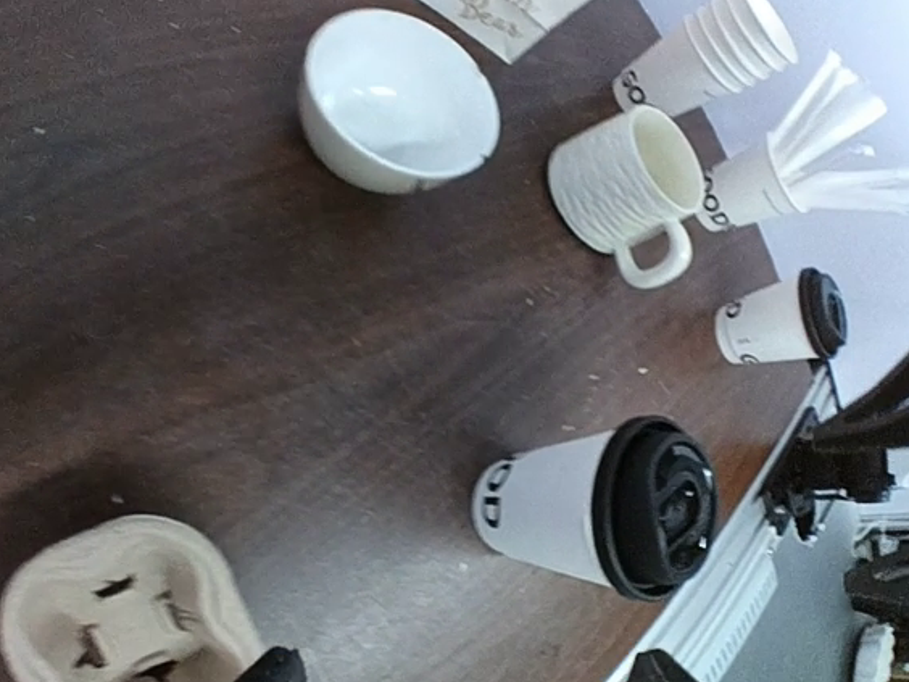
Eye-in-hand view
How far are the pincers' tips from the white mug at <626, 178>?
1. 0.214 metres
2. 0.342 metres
2
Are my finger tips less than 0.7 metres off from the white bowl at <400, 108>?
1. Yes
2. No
1
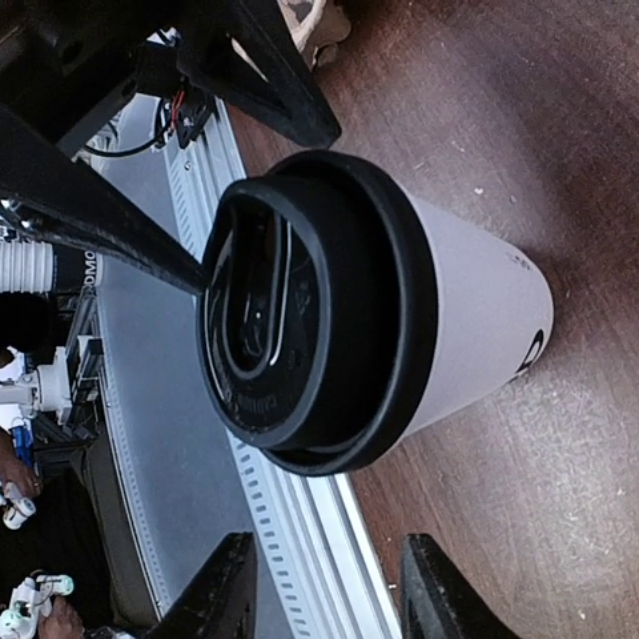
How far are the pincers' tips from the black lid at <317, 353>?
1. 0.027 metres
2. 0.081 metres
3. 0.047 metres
3
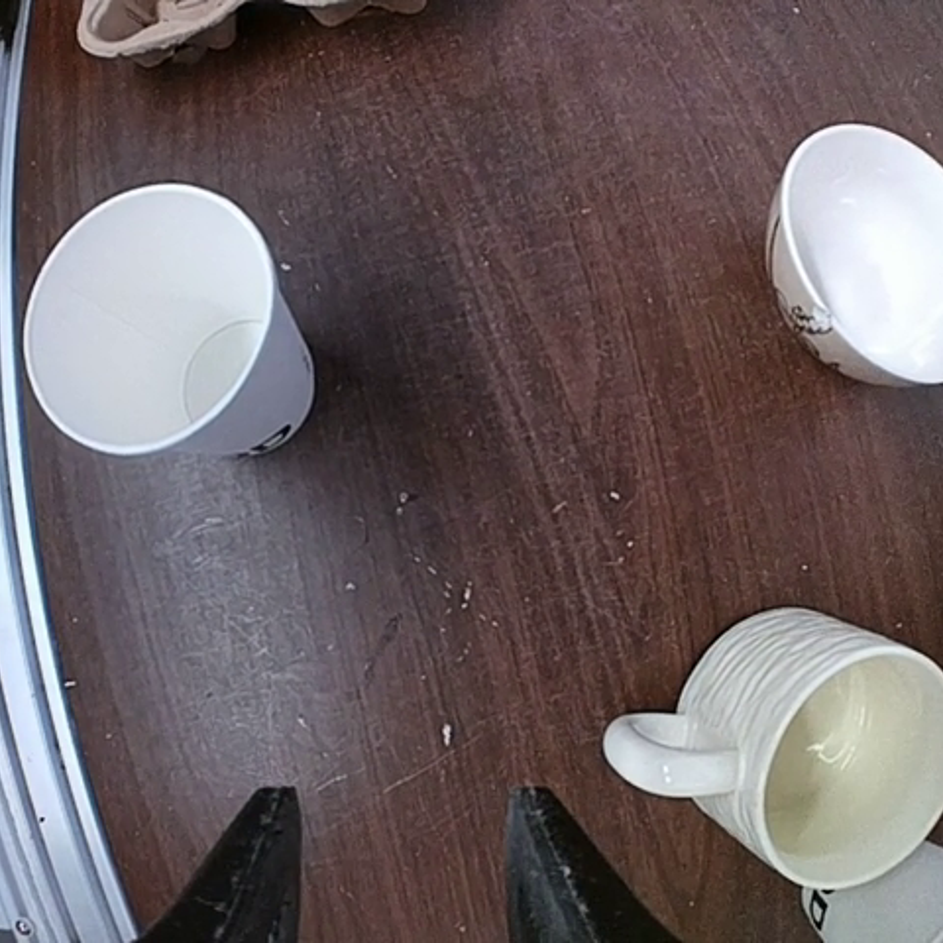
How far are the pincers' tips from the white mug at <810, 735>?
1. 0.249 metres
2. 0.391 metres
1
